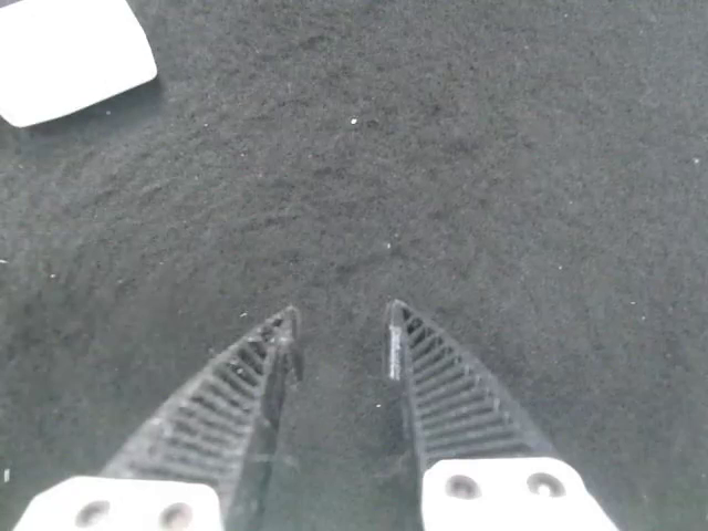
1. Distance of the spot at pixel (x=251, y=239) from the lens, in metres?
0.162 m
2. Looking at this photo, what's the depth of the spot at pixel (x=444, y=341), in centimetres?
11.6 cm
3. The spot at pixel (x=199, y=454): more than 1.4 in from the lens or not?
yes
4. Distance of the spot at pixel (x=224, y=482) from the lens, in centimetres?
8.0 cm
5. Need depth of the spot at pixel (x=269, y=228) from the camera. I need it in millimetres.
163 mm
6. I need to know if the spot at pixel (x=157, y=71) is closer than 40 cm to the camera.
yes
